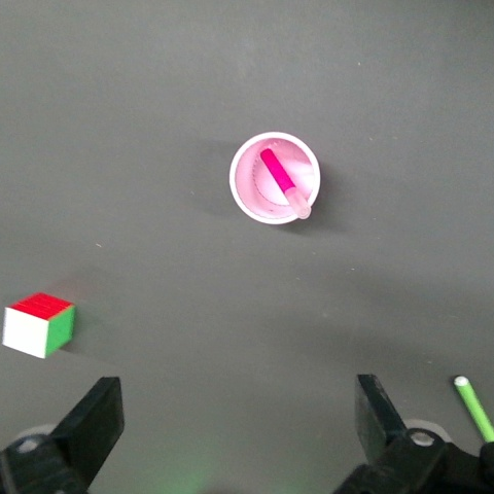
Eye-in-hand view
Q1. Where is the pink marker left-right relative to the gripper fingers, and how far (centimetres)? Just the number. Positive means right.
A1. 4.4

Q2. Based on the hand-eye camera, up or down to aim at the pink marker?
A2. up

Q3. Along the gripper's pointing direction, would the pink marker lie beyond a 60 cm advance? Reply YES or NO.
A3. NO.

